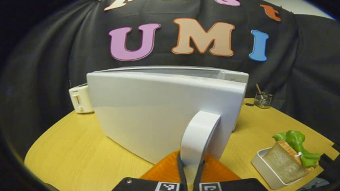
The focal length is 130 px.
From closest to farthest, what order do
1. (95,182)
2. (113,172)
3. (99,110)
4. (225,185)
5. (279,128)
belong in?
(225,185)
(95,182)
(113,172)
(99,110)
(279,128)

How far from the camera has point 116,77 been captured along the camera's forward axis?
18.3 centimetres

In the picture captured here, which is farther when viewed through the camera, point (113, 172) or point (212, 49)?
point (212, 49)

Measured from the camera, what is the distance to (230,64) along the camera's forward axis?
2.217 feet

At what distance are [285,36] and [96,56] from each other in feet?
3.847

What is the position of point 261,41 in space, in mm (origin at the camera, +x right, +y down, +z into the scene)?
(533, -403, 576)

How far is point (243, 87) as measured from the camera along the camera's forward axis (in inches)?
3.84

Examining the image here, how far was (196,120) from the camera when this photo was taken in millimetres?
109

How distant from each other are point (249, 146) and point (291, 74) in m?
0.691

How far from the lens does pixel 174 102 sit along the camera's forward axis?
0.444 ft

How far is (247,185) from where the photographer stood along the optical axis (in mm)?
52

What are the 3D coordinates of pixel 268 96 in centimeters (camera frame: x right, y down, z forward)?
(50.8, -0.9, 52.8)

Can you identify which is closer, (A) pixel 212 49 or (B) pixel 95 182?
(B) pixel 95 182

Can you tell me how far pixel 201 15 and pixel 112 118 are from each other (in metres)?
0.727

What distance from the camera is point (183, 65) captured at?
2.238 ft

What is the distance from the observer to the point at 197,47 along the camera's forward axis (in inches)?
25.40

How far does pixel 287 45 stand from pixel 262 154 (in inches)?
31.25
